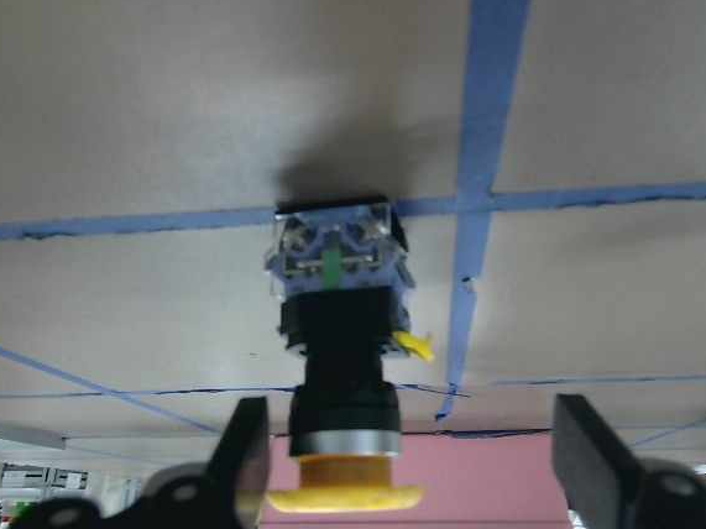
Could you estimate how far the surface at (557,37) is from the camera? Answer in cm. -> 10.5 cm
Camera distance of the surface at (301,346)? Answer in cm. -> 15.2 cm
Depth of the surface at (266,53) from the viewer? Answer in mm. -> 111 mm
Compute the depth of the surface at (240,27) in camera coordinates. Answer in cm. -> 10.5 cm
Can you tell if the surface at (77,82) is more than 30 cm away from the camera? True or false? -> false
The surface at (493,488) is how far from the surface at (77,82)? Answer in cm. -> 56.5 cm
